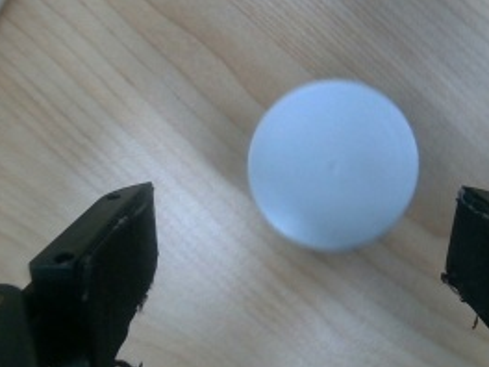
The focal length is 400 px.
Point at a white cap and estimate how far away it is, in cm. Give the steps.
Pixel: (332, 162)
Endpoints: (333, 80), (333, 251)
Apparent span = 251 - 80 = 171 px
Physical span: about 4.1 cm
Distance = focal length * physical span / apparent span = 400 * 4.1 / 171 = 9.6 cm
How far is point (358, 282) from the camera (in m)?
0.158
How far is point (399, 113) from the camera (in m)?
0.093
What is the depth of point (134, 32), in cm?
14.5
